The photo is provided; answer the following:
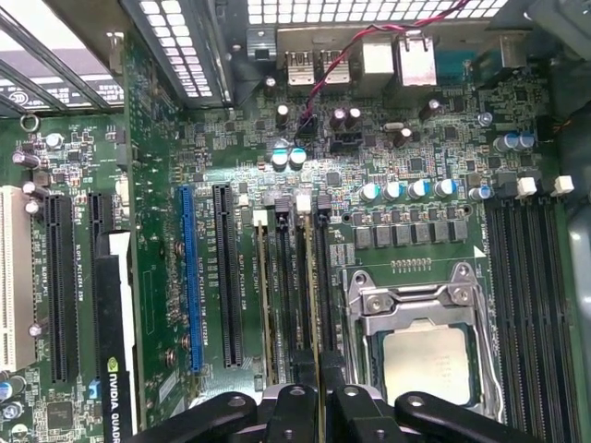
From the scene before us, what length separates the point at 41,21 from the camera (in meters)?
0.12

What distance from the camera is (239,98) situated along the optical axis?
0.634 feet

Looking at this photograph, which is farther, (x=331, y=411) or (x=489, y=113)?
(x=489, y=113)

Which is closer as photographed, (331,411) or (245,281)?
(331,411)

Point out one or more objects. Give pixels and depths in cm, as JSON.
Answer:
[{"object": "CPU socket", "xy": [425, 361], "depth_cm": 18.3}]

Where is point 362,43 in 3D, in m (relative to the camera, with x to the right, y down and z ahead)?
(0.031, -0.085, 0.170)

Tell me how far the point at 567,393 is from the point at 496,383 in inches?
1.60

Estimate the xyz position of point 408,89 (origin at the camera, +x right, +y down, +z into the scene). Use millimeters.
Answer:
(54, -66, 174)

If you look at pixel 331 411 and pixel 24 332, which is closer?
pixel 331 411

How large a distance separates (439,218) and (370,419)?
0.414ft

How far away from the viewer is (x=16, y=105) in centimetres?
17.4

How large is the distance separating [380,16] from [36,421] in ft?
0.82

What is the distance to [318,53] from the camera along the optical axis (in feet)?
0.59

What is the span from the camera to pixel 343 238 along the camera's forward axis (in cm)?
19.1

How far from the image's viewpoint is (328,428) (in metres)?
0.12

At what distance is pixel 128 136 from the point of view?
0.12 metres

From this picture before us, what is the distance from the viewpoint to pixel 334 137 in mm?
185

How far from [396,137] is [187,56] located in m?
0.11
